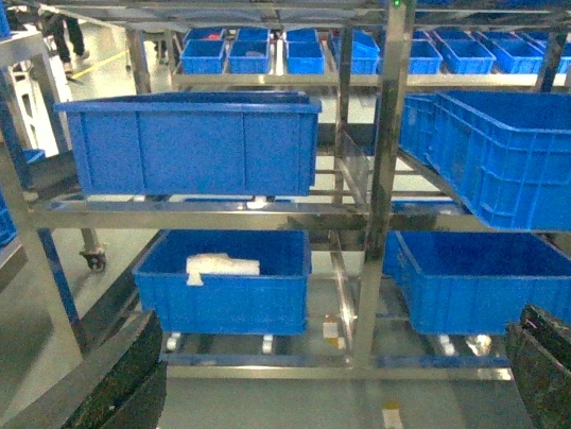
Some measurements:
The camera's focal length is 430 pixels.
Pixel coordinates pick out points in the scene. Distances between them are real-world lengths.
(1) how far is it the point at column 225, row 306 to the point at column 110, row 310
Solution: About 13.9 inches, straight-line.
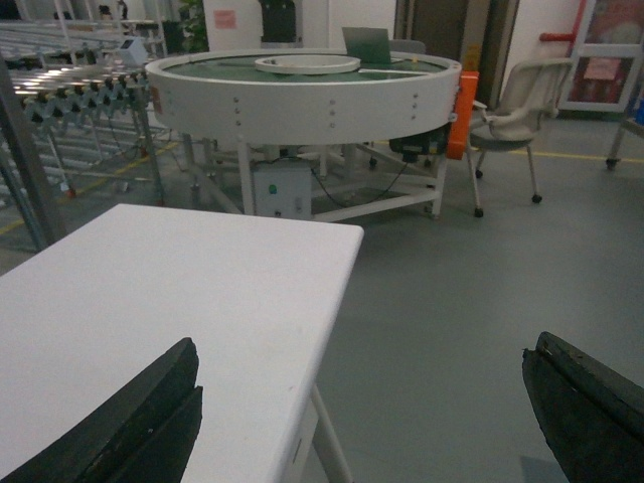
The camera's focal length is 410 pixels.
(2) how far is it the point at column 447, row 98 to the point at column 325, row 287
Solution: About 65.5 inches, straight-line.
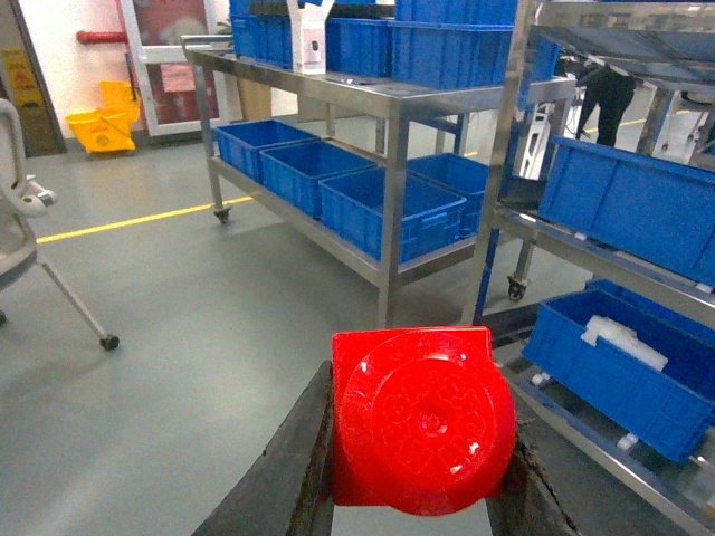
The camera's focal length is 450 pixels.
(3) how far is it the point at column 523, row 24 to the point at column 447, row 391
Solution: About 38.3 inches, straight-line.
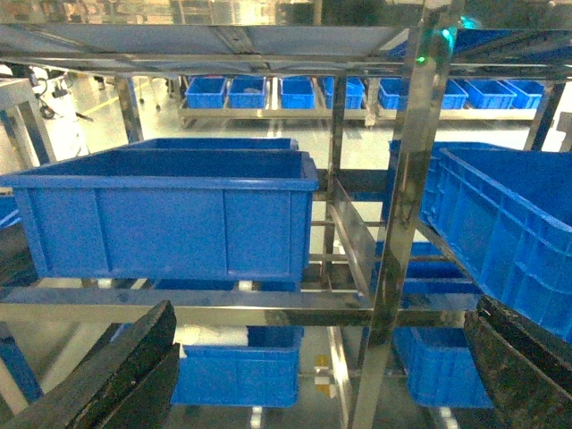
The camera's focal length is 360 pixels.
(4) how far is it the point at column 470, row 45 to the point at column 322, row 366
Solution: About 38.0 inches, straight-line.
